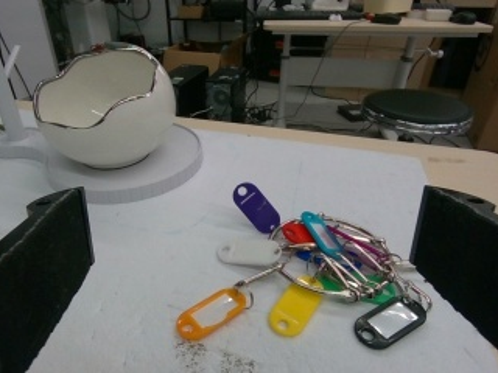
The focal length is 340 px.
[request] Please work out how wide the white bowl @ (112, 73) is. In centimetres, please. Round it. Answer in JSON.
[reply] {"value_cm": 12}
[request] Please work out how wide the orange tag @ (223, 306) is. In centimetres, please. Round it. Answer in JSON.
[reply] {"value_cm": 2}
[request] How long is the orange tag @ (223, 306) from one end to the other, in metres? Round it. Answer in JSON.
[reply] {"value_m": 0.05}
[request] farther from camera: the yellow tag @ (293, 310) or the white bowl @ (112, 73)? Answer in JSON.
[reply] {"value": "white bowl"}
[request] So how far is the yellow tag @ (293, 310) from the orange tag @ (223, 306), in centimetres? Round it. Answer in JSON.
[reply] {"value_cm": 4}
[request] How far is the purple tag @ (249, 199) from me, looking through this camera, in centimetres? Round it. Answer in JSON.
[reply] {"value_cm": 27}
